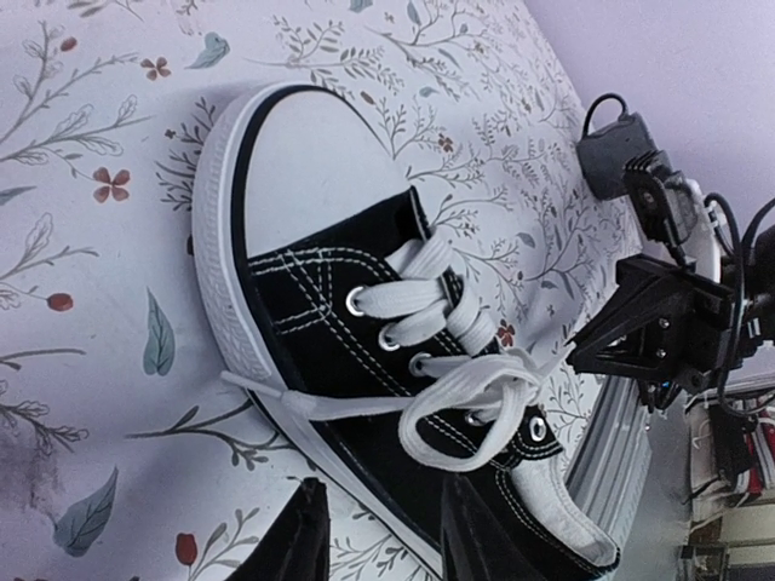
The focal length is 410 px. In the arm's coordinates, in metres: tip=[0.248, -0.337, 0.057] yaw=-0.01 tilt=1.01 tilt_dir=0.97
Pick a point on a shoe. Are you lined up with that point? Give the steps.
Shoe: at (345, 321)
Where the gripper would land if lowered vertically: (284, 471)
Error right in the image ≈ 0.002 m
Error up in the image ≈ 0.048 m
Image right, in the arm's axes = (cos(yaw), sin(yaw)) = (cos(-0.01), sin(-0.01)) = (1.000, -0.010)
Image up, in the arm's axes = (-sin(yaw), cos(yaw)) = (0.010, 1.000)
Move = error right × image right + error up × image up = 0.002 × (1.000, -0.010) + 0.048 × (0.010, 1.000) = (0.002, 0.048) m
Goal = tip + move = (0.248, -0.337) + (0.002, 0.048) = (0.250, -0.289) m
Length of the move = √(0.002² + 0.048²) = 0.048 m
Lined up (within 0.02 m)? 0.048 ≥ 0.02, so no
